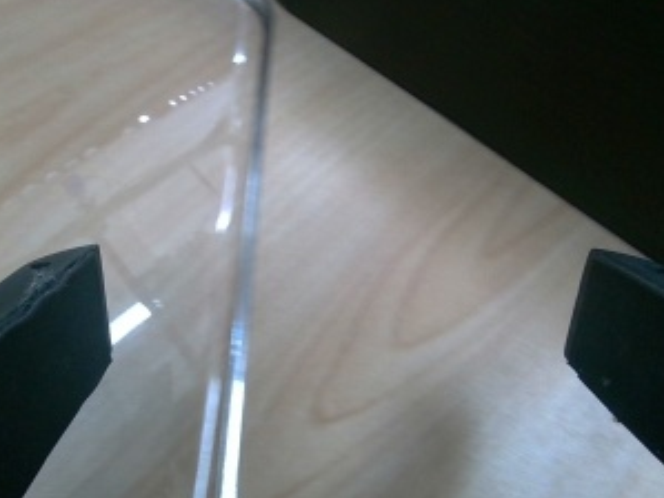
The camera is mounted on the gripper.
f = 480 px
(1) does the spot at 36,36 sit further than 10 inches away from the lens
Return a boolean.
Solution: false
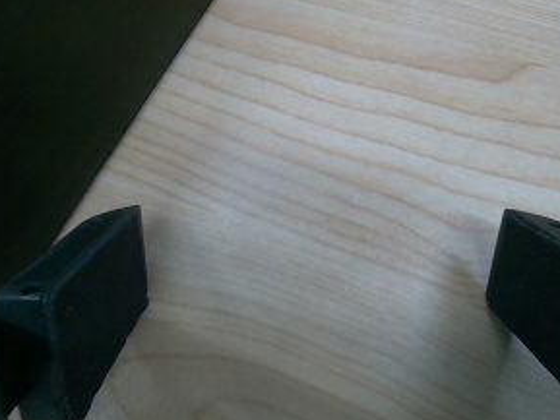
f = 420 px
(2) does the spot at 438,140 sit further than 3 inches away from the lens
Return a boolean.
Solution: true
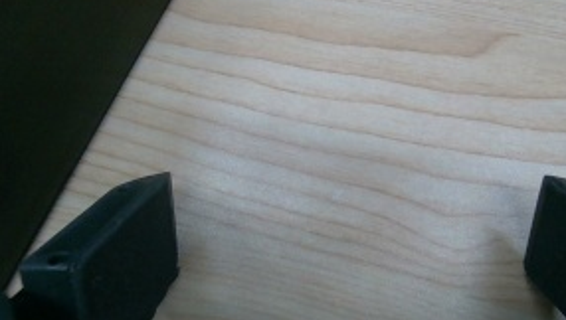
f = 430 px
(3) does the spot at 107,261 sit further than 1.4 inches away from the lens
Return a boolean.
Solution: true
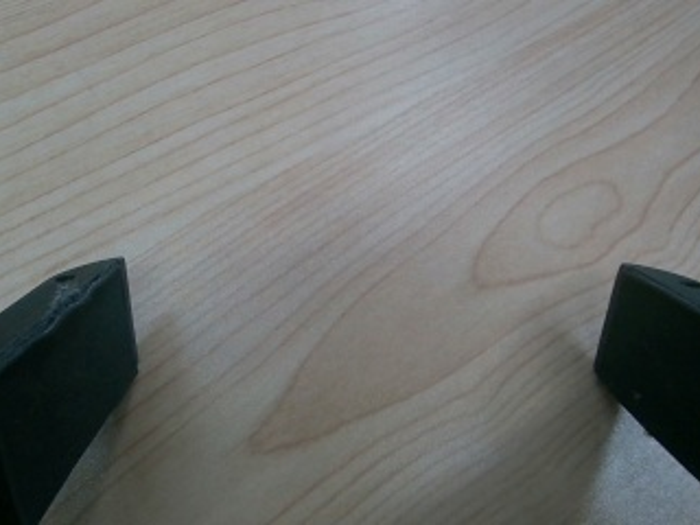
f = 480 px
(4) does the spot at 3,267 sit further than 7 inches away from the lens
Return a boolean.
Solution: false
